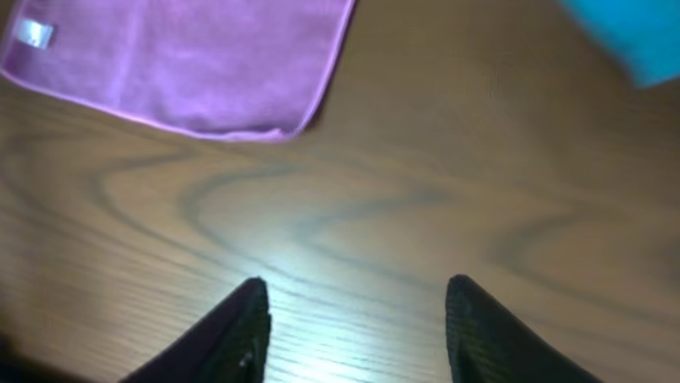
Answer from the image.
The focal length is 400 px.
<question>If we want the gripper farther from the white tag, do we nudge it right or left?
1: right
2: left</question>
<answer>1: right</answer>
<question>Toward the white tag: must the purple cloth at (199, 25) shift left or right in the frame?
1: left
2: right</question>
<answer>1: left</answer>
<question>Can you tell me whether the gripper should move up or down in the image to get away from the white tag?
1: down
2: up</question>
<answer>1: down</answer>
